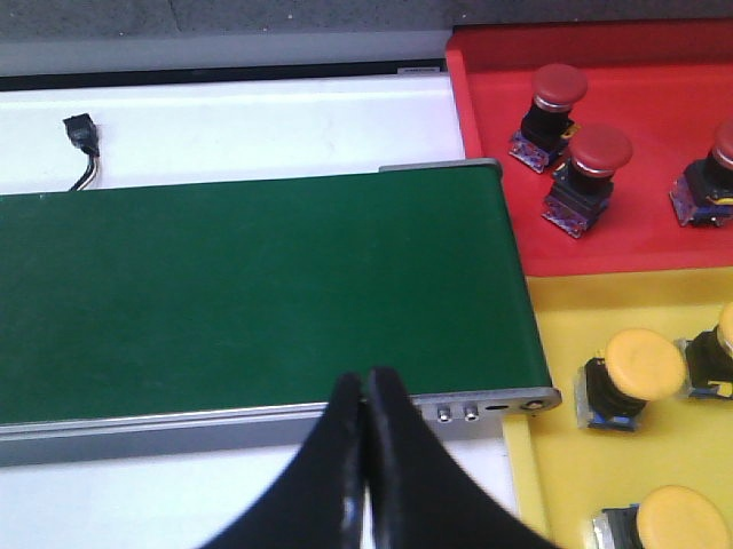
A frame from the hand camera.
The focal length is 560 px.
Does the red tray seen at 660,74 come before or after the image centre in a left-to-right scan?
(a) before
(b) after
b
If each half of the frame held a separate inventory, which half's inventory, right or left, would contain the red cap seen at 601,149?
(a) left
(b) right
b
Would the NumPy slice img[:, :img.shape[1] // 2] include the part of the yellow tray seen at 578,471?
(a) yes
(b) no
b
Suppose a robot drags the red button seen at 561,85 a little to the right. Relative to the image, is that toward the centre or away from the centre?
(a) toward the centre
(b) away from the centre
b
